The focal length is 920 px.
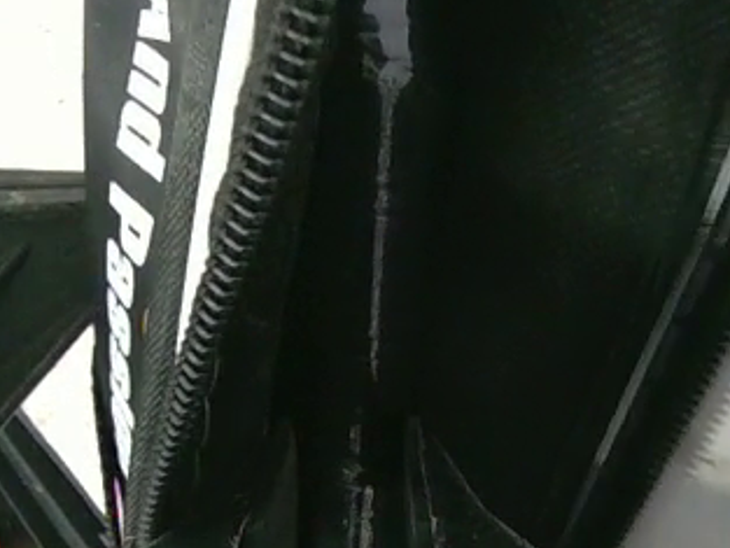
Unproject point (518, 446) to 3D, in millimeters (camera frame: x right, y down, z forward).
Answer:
(23, 26, 138)

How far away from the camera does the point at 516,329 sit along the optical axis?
13.3 centimetres

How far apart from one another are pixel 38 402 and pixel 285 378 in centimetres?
25.3

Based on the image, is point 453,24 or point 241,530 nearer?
point 241,530

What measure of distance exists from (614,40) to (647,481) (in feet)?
0.199

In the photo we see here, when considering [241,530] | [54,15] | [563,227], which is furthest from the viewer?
[54,15]

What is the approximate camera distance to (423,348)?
138 mm

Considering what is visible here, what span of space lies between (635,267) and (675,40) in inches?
1.13

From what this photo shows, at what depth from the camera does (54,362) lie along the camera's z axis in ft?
0.696

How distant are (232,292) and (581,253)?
4.8 cm

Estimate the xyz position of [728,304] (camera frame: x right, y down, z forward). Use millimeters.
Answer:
(45, 4, 113)

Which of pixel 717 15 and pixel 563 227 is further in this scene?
pixel 563 227

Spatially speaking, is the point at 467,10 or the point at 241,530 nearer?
the point at 241,530

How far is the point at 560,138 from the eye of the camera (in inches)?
4.78

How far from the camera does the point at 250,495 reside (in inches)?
4.47

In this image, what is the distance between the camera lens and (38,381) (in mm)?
211

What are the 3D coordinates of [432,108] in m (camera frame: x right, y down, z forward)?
(0.009, -0.022, 0.124)

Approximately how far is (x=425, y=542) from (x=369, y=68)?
58mm

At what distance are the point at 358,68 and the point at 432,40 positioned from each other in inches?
0.53

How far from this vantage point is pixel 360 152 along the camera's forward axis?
11.8cm

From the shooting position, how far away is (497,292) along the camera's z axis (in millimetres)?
133

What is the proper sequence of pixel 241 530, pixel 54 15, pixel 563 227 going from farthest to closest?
1. pixel 54 15
2. pixel 563 227
3. pixel 241 530

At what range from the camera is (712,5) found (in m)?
0.104
